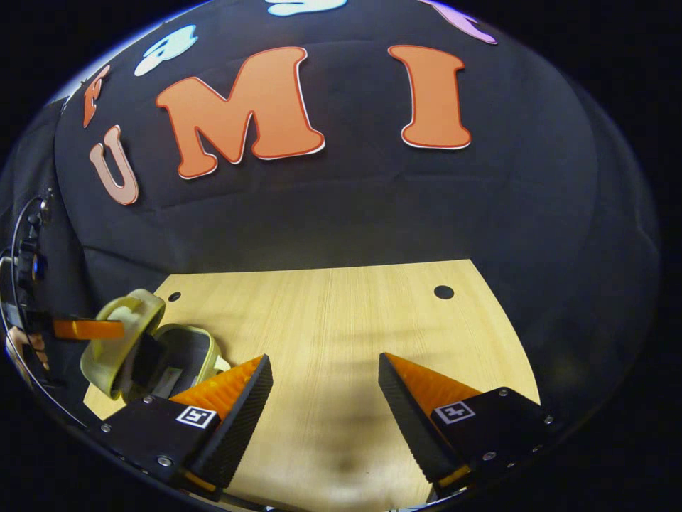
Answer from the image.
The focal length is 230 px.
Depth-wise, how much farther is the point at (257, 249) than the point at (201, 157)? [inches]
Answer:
9.1
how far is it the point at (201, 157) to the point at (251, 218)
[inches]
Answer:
9.0
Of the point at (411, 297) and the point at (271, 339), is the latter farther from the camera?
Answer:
No.
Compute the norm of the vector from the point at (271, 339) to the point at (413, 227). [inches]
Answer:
18.8
